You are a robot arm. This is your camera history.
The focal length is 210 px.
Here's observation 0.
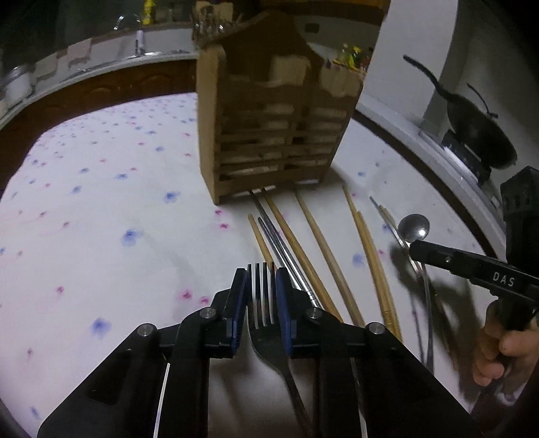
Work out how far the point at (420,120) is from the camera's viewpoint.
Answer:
About 53.4 cm
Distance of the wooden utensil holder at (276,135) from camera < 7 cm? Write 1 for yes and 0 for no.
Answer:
0
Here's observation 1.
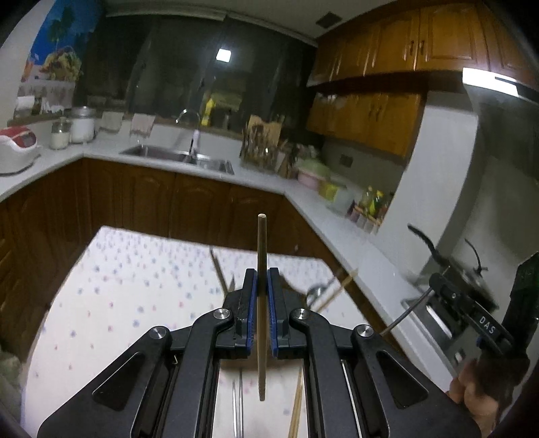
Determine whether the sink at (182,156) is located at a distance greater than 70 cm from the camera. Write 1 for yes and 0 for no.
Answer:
1
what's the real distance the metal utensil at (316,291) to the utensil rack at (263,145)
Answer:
About 139.9 cm
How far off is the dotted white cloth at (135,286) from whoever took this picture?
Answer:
About 38.9 cm
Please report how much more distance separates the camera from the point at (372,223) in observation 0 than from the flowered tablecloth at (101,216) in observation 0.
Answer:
About 5.8 cm
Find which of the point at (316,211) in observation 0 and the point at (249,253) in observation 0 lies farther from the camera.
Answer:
The point at (316,211) in observation 0
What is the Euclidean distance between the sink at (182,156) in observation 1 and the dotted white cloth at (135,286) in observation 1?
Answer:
About 126.8 cm
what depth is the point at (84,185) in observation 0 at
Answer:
About 17.7 cm
